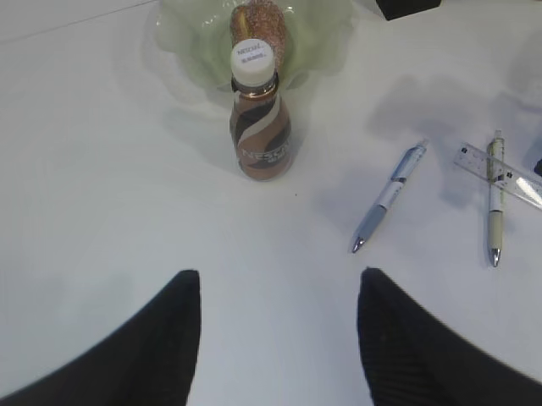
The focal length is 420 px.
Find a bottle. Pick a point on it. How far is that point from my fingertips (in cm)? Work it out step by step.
Where the fingertips would meet: at (279, 299), depth ≈ 12.0 cm
Bottle: at (260, 126), depth ≈ 34.7 cm
Ahead = object depth - fingertip depth = 34.7 - 12.0 = 22.7 cm
Right of the fingertips ≈ -1.2 cm
Down from the fingertips ≈ -8.4 cm
Straight-line distance = sqrt(ahead^2 + right^2 + down^2) = sqrt(22.7^2 + (-1.2)^2 + (-8.4)^2) = 24.2 cm
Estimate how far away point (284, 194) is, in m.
0.43
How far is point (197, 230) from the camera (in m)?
0.42
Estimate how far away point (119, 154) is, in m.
0.46
